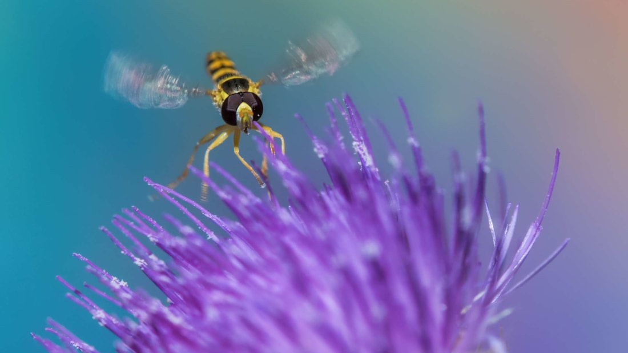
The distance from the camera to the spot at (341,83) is 8.2 cm.
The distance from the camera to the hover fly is 6.0 cm.
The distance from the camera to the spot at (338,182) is 4.7 cm.
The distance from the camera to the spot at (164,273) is 4.8 cm.
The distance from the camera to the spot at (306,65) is 5.9 cm.
